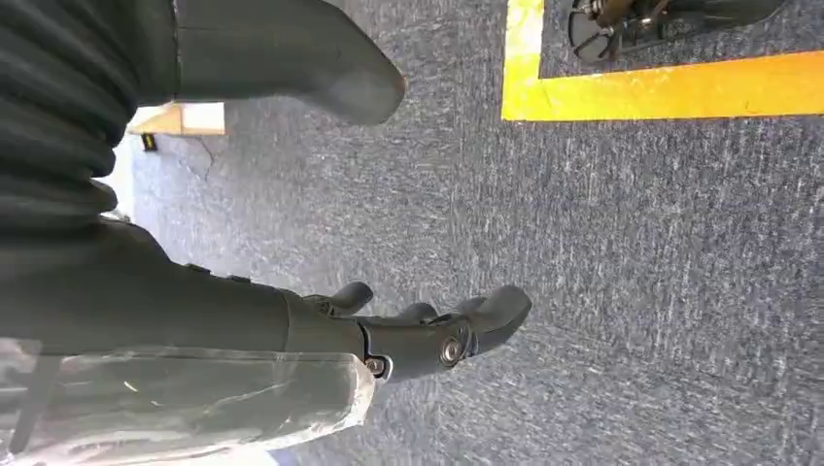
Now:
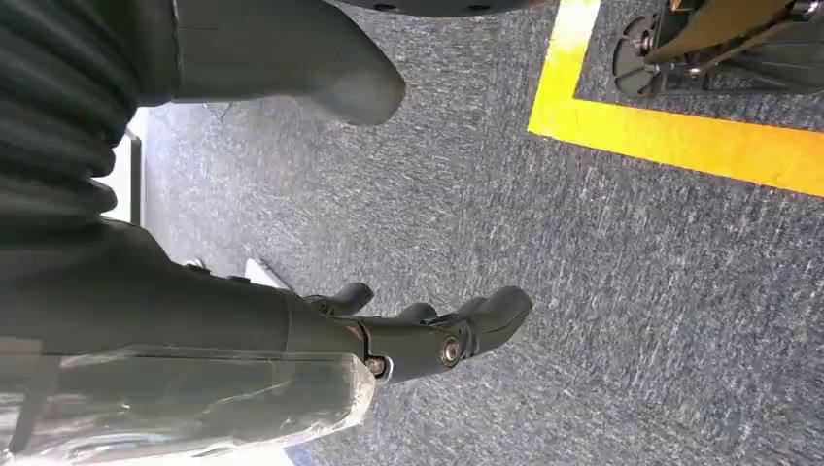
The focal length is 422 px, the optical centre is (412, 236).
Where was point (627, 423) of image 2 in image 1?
[659, 387]
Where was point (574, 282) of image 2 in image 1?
[576, 255]
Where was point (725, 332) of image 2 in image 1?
[735, 269]
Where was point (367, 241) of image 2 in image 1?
[366, 264]
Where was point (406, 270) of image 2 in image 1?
[409, 283]
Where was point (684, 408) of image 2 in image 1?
[713, 357]
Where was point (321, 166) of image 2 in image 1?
[308, 201]
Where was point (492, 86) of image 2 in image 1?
[460, 86]
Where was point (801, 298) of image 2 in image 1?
[800, 217]
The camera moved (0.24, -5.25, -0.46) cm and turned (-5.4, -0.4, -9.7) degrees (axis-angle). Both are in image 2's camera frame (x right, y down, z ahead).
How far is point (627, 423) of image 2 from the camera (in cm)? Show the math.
Match in image 1: (659, 387)
Lens distortion: small
With the camera's turn undone = (659, 387) rotated by (5.4, 0.4, 9.7) degrees = (630, 382)
Parallax in y = 382 - 423 = -41 px
Pixels from centre = 382 - 236 = 146 px
Depth = (focal length * move down - pixels from centre * move ahead) / parallax = (422 * (-5.25) - 146 * (-0.46)) / (-41) = (-2215.5 - (-67.16)) / (-41) = -2148.34 / (-41) = 52.4 cm
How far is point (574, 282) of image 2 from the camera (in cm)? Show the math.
Match in image 1: (576, 255)
Lens distortion: small
With the camera's turn undone = (576, 255) rotated by (5.4, 0.4, 9.7) degrees = (577, 243)
Parallax in y = 243 - 282 = -39 px
Pixels from centre = 243 - 236 = 7 px
Depth = (focal length * move down - pixels from centre * move ahead) / parallax = (422 * (-5.25) - 7 * (-0.46)) / (-39) = (-2215.5 - (-3.22)) / (-39) = -2212.28 / (-39) = 56.7 cm
